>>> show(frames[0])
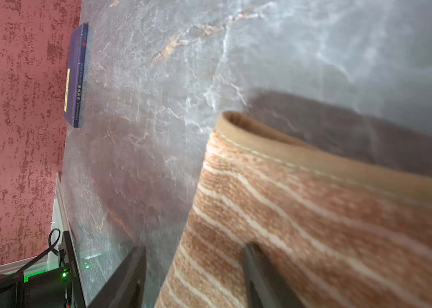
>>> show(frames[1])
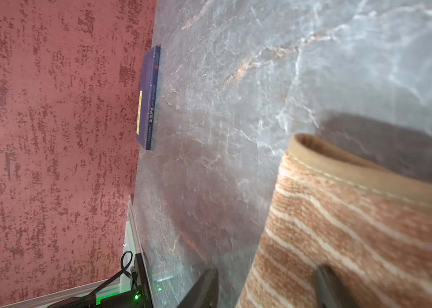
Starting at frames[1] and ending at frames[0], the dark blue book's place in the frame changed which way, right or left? Left.
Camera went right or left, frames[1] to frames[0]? Right.
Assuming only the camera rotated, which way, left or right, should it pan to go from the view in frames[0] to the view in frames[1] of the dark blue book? Left.
